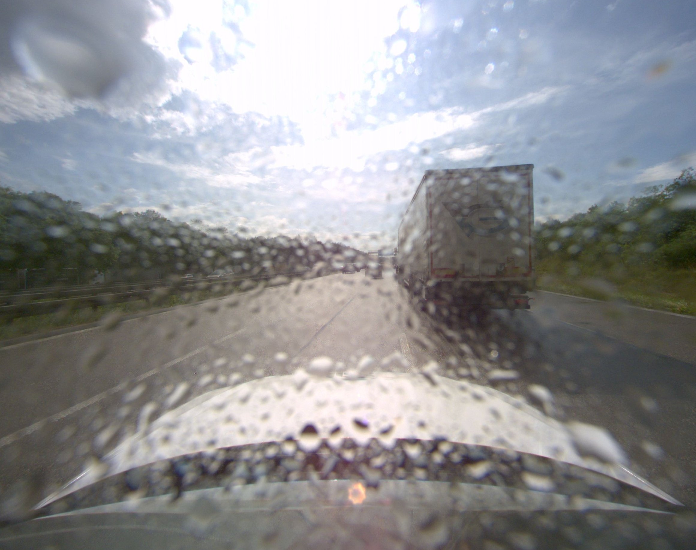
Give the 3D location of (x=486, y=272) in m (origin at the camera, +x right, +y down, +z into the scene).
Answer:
(3.47, -0.08, 7.29)

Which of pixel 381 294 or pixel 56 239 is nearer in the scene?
pixel 381 294

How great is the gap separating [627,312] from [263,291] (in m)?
15.3

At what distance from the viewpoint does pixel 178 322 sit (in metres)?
7.90

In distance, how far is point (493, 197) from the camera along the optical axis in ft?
22.8

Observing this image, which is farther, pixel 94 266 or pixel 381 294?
pixel 94 266

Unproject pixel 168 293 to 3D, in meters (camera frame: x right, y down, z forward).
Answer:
(-7.16, 0.73, 11.59)

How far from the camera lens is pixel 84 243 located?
35035 mm

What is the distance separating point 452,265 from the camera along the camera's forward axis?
23.9 feet

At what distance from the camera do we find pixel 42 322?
7.32 metres

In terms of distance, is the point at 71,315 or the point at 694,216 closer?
the point at 71,315

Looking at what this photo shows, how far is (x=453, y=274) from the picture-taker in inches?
280

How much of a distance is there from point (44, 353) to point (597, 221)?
1311 inches

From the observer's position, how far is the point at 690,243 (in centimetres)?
1561

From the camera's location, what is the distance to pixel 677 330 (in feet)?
20.1

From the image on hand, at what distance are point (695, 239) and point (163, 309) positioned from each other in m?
25.7

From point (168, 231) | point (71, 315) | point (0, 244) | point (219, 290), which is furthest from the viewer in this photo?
point (168, 231)

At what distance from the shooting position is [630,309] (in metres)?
8.74

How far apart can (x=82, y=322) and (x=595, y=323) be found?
1306cm

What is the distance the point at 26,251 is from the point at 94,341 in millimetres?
40703

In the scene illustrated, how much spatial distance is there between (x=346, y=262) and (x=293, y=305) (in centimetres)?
3577

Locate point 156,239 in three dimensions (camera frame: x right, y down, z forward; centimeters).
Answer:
(-3480, -632, 5234)

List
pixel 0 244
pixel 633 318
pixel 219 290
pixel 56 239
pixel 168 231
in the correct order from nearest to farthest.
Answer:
pixel 633 318, pixel 219 290, pixel 0 244, pixel 56 239, pixel 168 231
